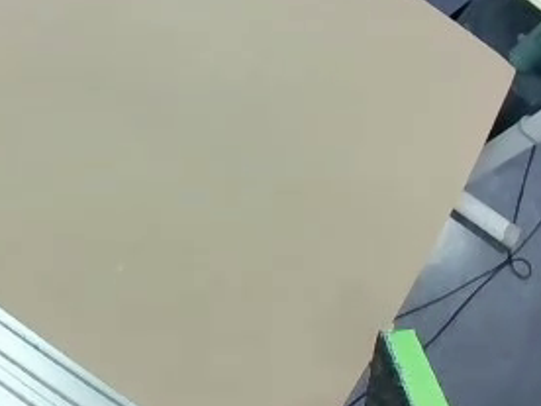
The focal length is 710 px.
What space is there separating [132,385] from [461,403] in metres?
1.230

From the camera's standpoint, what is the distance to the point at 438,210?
80.9 cm

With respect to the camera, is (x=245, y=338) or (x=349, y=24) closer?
(x=245, y=338)

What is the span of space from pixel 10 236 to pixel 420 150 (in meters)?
0.471

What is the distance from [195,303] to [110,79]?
259mm

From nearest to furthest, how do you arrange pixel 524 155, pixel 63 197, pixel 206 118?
1. pixel 63 197
2. pixel 206 118
3. pixel 524 155

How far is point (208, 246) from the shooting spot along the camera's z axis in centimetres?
73.6

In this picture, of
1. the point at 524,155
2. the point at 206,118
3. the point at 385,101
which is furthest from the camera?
the point at 524,155

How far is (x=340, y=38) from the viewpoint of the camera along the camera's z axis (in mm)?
836

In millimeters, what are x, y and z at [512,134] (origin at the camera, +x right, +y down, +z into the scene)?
(509, -136, 1425)

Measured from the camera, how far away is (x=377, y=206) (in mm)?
792

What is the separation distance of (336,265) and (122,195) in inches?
9.44

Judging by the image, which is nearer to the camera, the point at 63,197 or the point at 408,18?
the point at 63,197

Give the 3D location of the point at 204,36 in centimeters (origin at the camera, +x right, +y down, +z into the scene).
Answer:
(-7.3, -19.0, 79.4)

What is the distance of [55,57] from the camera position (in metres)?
0.745

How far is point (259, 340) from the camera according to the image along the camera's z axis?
0.725m

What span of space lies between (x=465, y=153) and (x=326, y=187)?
18.8 cm

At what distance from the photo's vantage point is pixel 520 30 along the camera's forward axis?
1493 mm

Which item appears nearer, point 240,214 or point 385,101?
point 240,214

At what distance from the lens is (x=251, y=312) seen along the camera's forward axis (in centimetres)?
73.0

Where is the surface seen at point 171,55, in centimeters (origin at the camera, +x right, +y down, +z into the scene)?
(-10.9, -16.4, 77.8)

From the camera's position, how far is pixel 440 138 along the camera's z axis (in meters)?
0.835

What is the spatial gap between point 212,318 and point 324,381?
13.6cm
